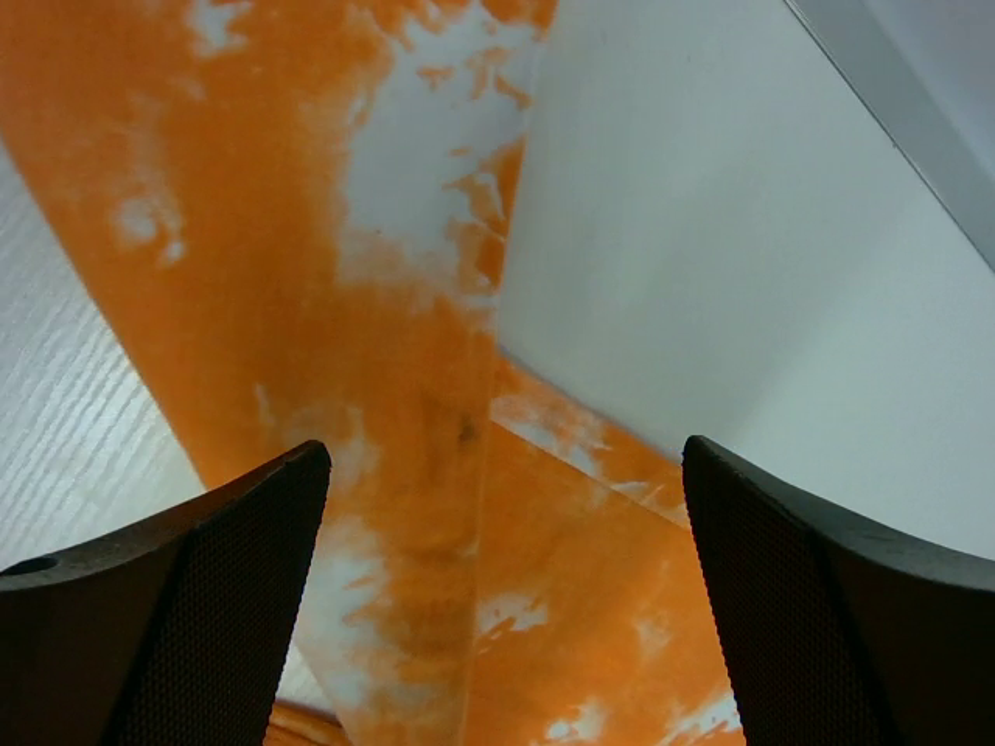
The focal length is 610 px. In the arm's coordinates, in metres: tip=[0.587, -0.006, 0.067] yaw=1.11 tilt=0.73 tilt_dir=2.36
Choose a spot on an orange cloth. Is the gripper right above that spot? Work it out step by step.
Orange cloth: pixel (271, 182)
Spot straight below the gripper: (461, 408)
Gap right in the picture ~ -0.051 m
Gap up in the picture ~ 0.067 m
Picture right, in the arm's axes = (cos(yaw), sin(yaw)) = (cos(1.11), sin(1.11)) = (0.445, 0.896)
Picture up, in the arm's axes = (-sin(yaw), cos(yaw)) = (-0.896, 0.445)
Move = gap right * picture right + gap up * picture up = -0.051 * (0.445, 0.896) + 0.067 * (-0.896, 0.445) = (-0.083, -0.016) m
Target = tip + move = (0.587, -0.006) + (-0.083, -0.016) = (0.504, -0.022) m
Length of the move = sqrt((-0.083)**2 + (-0.016)**2) = 0.085 m
Lined up (within 0.02 m)? 0.085 >= 0.02, so no
